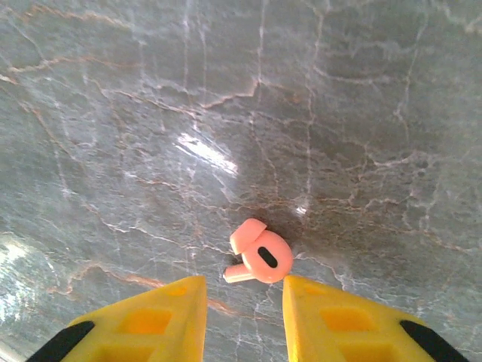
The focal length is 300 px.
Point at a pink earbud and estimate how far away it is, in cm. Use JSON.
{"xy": [265, 252], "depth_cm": 9.6}
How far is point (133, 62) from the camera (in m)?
0.09
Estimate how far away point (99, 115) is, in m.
0.10
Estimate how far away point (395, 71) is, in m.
0.07
